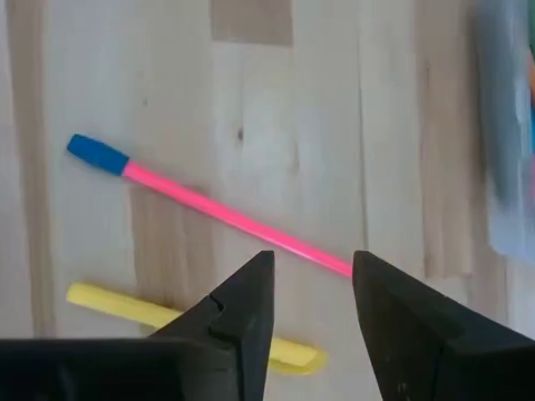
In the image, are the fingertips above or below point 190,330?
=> Above.
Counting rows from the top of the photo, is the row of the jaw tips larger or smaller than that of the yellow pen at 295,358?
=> Smaller.
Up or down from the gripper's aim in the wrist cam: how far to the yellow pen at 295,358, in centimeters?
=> Down: 9.6 centimetres.
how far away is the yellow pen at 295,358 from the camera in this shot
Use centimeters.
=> 20.1 centimetres.
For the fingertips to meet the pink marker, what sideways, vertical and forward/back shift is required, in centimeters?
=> Left: 9.5 centimetres, then up: 2.1 centimetres, then forward: 6.3 centimetres.
